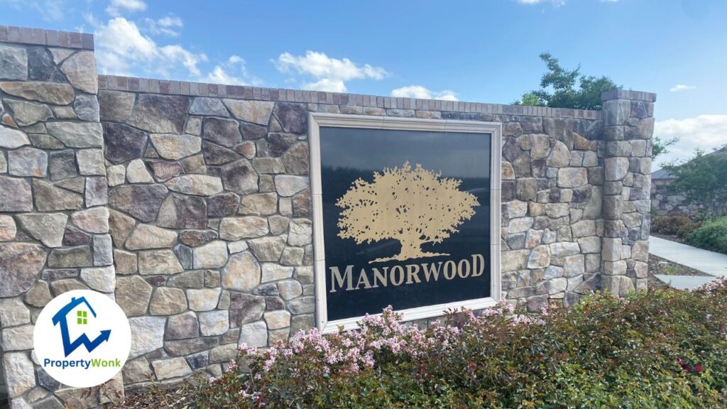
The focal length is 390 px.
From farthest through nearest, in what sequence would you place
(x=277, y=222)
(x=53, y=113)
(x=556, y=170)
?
(x=556, y=170) > (x=277, y=222) > (x=53, y=113)

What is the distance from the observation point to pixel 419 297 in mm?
4086

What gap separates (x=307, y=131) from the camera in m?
3.55

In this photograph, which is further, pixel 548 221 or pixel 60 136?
pixel 548 221

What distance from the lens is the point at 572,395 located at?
220cm

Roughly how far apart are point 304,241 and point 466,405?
6.53 feet

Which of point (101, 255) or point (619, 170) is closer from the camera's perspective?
point (101, 255)

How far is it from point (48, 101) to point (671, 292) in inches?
231

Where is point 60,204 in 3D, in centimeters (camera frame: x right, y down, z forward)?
(-213, 0, 271)

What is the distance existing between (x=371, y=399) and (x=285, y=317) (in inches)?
63.1

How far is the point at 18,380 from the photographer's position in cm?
267

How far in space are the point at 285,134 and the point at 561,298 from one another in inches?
153

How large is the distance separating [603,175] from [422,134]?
104 inches

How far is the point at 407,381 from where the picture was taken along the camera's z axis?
7.94 ft

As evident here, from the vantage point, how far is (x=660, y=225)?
1154cm

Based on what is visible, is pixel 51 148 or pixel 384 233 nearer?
pixel 51 148

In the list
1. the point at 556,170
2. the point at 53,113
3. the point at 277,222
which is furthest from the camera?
the point at 556,170

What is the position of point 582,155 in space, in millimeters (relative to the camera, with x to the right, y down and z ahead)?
(2710, -602, 4766)

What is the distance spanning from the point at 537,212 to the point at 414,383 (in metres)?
2.93

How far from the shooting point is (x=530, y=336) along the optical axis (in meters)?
2.84

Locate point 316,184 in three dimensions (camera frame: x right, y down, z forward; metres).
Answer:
(-0.44, -0.19, 3.58)

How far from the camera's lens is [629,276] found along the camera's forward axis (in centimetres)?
502

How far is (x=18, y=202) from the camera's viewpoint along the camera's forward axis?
8.61 feet
